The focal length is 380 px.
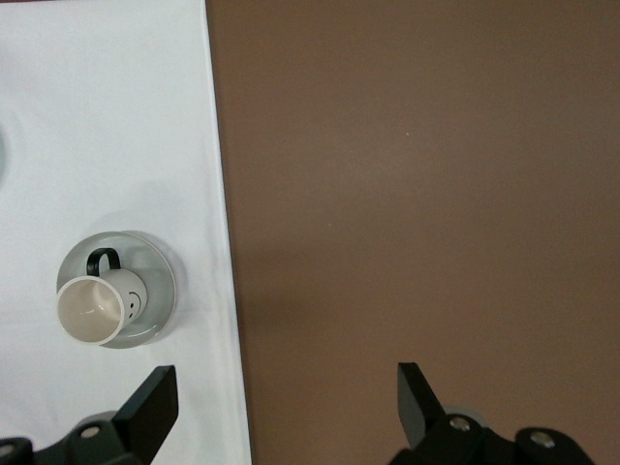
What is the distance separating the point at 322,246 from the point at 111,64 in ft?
1.365

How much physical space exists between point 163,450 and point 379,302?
429 millimetres

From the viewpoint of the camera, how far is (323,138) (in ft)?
1.832

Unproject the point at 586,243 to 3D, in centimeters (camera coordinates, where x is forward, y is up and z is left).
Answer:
(56.6, -1.5, -41.8)

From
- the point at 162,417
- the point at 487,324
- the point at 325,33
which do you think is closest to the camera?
the point at 162,417

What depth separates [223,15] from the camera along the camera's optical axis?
54.4cm

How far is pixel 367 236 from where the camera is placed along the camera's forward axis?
22.49 inches

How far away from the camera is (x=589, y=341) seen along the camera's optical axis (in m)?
0.580

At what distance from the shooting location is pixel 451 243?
0.570 m

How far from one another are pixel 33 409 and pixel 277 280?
0.456 m

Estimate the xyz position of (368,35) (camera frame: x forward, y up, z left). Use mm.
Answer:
(543, 290, -82)

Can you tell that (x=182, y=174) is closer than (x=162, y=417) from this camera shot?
No

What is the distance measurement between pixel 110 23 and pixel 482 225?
2.070 feet

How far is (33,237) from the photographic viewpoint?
1.908 feet

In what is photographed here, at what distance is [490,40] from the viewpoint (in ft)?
1.773

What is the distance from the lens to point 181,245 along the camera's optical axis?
57.8 centimetres
